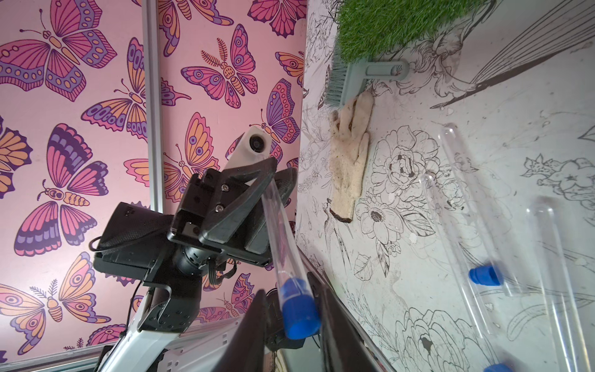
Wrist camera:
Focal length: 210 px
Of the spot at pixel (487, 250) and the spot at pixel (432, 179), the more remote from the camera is the spot at pixel (432, 179).
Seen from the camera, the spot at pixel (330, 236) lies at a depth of 45 cm.
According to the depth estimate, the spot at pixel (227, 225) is 17 cm from the camera.
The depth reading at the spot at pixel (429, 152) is 25 cm.
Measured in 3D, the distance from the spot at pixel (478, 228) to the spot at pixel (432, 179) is 6 cm.
